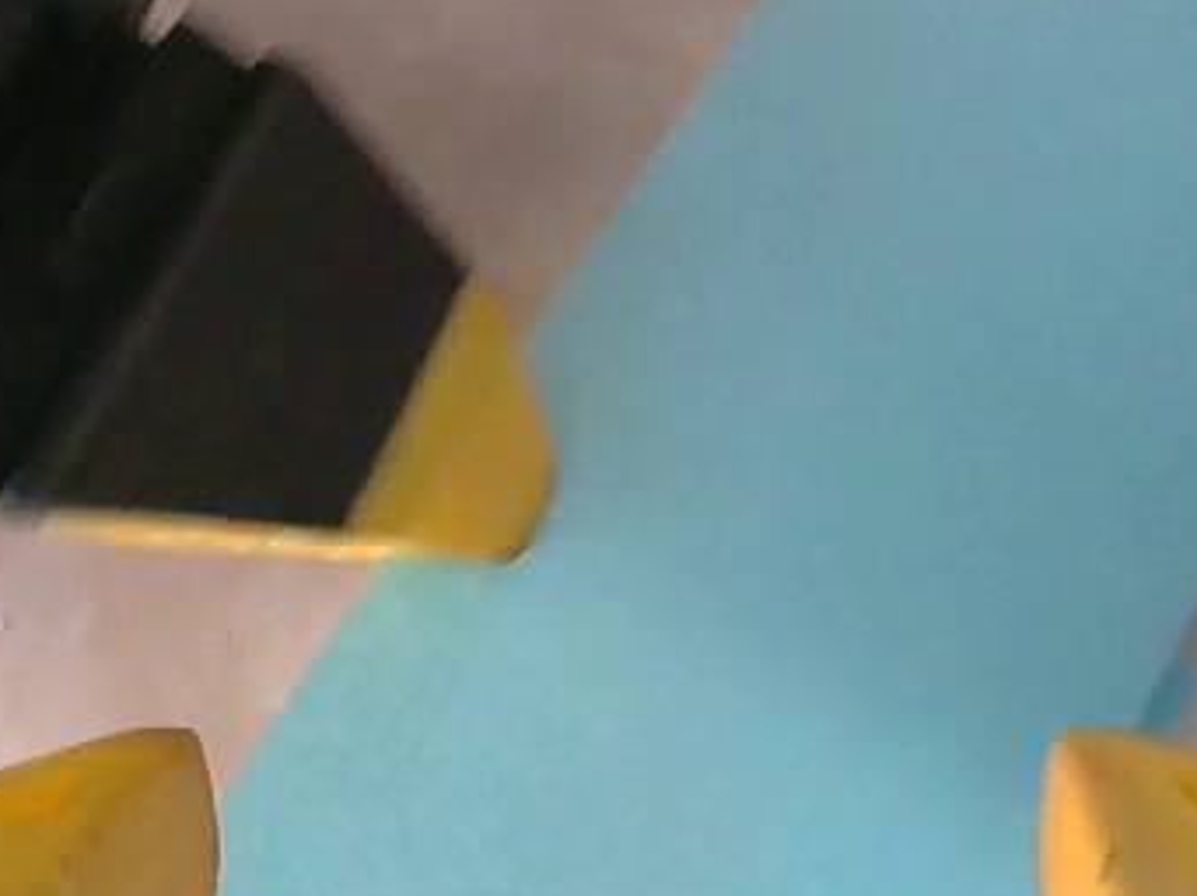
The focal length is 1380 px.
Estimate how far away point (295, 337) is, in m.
0.155
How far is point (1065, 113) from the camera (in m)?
0.226
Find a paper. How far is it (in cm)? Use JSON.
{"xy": [939, 446], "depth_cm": 21.2}
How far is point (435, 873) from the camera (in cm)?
20.5
